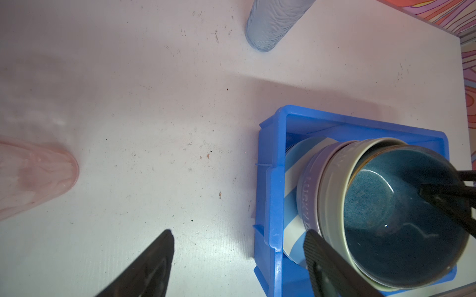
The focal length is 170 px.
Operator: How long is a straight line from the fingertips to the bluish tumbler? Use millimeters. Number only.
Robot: 275
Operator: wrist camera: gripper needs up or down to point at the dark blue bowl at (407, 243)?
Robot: down
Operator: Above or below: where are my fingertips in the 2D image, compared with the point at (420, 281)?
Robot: above
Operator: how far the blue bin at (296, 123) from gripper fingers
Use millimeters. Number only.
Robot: 198
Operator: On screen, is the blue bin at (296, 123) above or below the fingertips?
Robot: above
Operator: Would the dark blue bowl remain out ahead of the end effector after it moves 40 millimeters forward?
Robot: yes
